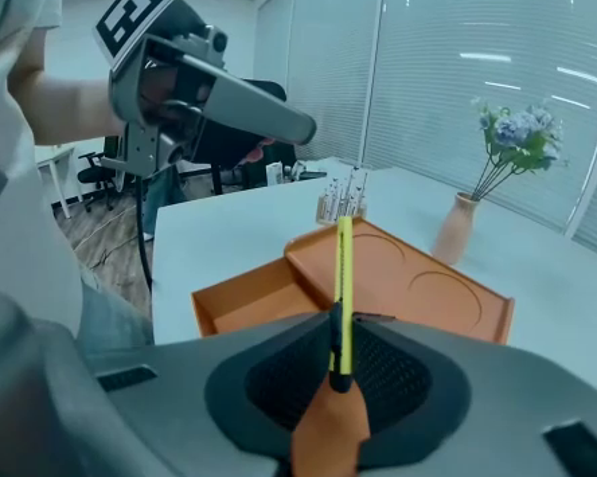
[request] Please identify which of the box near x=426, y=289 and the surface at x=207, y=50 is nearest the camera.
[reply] The surface at x=207, y=50.
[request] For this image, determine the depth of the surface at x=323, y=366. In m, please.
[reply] 0.085 m.
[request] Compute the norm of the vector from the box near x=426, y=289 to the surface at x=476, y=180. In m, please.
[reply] 0.776 m.
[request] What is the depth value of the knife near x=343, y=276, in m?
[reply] 0.111 m.
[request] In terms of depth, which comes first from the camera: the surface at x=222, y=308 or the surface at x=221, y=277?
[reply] The surface at x=222, y=308.
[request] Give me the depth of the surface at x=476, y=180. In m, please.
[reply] 0.611 m.
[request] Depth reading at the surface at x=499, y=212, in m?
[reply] 0.495 m.
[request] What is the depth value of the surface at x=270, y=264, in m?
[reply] 0.252 m.
